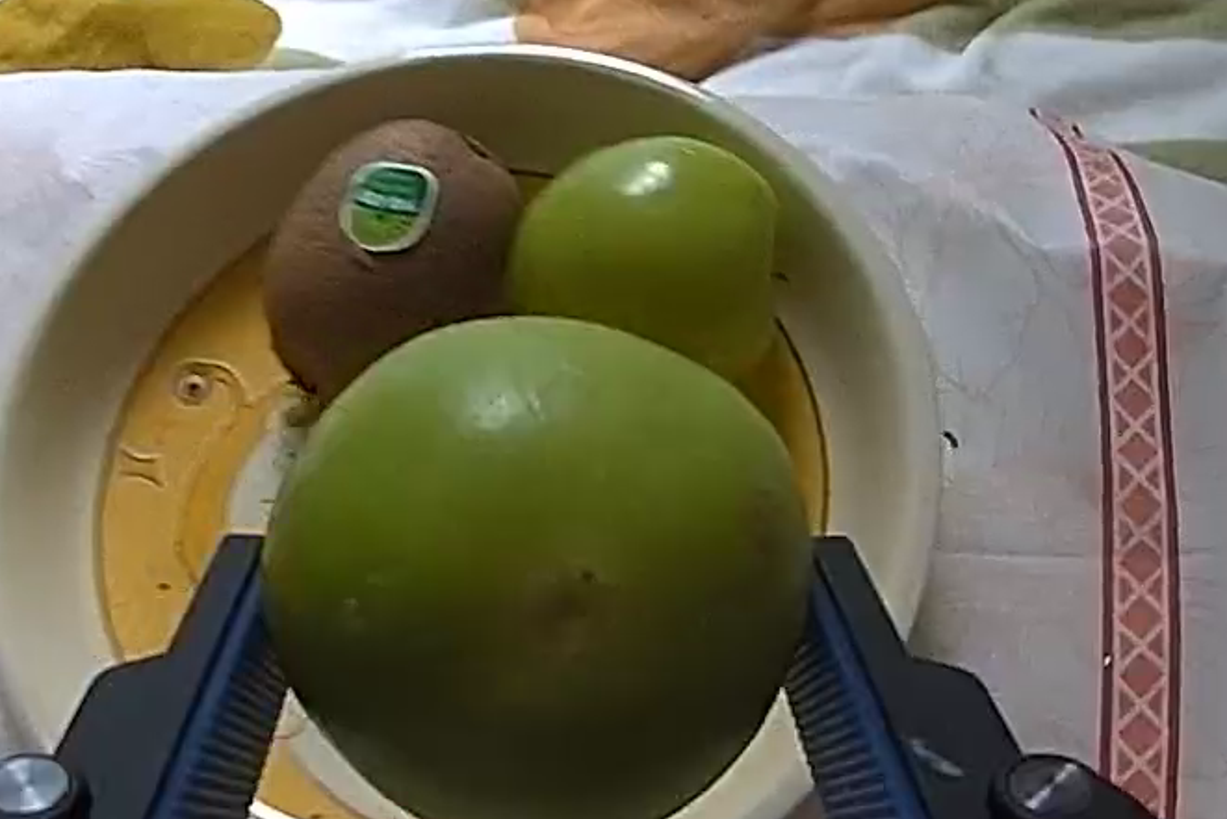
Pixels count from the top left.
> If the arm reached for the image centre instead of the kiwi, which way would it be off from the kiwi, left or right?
right
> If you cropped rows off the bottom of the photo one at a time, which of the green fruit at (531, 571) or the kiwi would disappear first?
the green fruit
